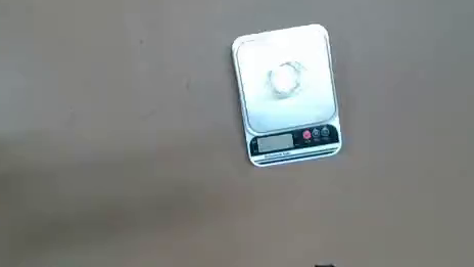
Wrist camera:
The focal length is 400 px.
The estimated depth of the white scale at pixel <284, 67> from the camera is 59.2 centimeters.
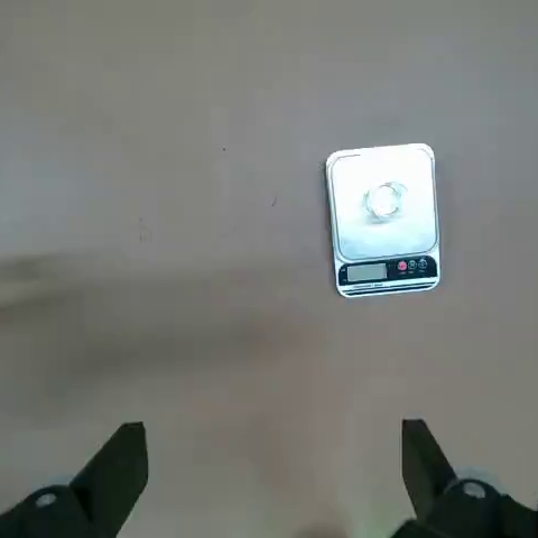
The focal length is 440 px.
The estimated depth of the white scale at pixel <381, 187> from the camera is 58.1 centimeters.
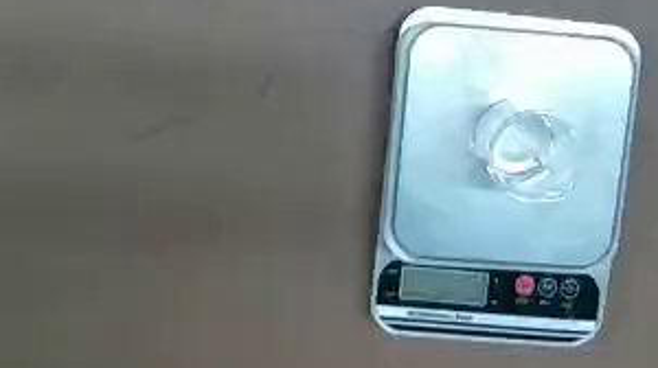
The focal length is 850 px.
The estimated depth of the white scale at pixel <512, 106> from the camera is 49.7 centimeters.
